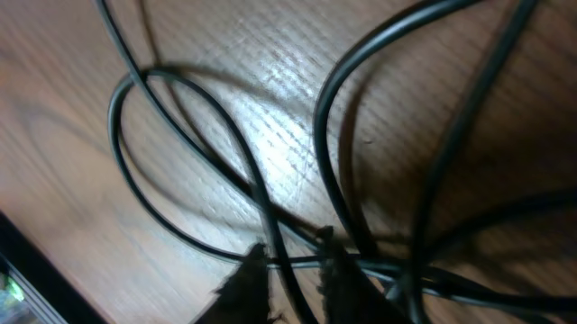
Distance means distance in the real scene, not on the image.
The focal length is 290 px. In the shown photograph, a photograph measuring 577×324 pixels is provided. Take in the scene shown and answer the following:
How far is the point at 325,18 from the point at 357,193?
0.061 metres

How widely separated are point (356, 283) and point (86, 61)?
16.2 cm

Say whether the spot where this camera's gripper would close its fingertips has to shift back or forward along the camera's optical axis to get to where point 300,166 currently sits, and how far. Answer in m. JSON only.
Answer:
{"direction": "forward", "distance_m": 0.020}

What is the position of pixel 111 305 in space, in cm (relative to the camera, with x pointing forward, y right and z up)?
(25.7, -15.5, -12.9)

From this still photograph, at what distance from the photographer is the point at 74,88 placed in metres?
0.160

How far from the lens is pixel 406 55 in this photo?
84mm

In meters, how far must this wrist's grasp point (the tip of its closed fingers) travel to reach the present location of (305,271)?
0.045

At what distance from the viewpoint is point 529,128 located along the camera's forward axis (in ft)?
0.256

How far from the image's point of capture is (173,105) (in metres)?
0.132

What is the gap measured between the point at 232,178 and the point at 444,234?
0.087 metres

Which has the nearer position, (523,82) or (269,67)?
(523,82)

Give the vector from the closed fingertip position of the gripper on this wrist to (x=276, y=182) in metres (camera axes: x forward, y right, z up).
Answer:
(0.028, -0.004, 0.026)

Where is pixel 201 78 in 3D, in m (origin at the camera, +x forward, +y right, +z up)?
(0.119, -0.034, 0.033)

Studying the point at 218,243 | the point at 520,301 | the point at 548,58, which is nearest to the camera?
the point at 548,58

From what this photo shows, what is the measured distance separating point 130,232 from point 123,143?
0.068 meters

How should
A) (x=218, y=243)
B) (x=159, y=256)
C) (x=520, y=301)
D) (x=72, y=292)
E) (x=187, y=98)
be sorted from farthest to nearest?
(x=72, y=292), (x=159, y=256), (x=218, y=243), (x=187, y=98), (x=520, y=301)

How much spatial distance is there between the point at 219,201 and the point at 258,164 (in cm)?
3.4

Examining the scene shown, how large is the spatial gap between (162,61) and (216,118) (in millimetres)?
34

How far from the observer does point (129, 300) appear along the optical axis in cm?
23.5

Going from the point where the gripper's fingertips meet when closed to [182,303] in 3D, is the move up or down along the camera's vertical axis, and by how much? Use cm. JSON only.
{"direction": "down", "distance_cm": 6.3}

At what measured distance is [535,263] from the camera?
9.1cm

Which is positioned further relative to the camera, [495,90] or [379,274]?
[379,274]

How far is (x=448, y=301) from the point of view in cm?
10.6

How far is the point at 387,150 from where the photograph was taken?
9.7 cm

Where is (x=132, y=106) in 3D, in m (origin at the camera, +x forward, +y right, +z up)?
(0.144, -0.076, 0.027)

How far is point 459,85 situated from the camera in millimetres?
81
